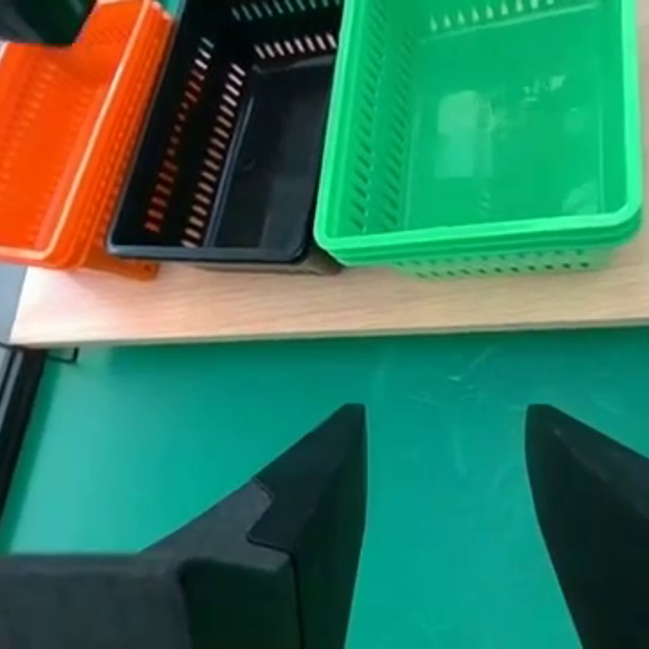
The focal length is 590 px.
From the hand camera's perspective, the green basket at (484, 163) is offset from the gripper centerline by 36 mm up.
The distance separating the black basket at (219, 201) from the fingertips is 272 mm.
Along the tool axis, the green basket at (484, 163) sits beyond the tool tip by 188 mm.
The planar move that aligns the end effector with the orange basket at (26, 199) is 242 mm left and 9 mm up.
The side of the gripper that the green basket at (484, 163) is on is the right.
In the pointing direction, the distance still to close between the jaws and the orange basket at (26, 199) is 272 mm.
